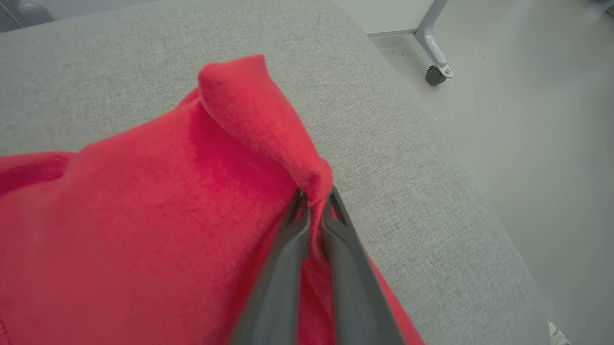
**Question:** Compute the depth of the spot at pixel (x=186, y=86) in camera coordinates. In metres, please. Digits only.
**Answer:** 0.186

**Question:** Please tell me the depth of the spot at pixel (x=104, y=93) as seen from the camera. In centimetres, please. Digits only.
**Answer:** 17.1

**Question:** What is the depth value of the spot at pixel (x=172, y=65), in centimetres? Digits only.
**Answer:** 19.3

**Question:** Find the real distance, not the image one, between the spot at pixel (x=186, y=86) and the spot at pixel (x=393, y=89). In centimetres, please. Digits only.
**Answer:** 18.8

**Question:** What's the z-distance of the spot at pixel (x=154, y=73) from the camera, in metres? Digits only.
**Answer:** 0.187

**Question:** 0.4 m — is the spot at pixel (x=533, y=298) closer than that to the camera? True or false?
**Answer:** True.

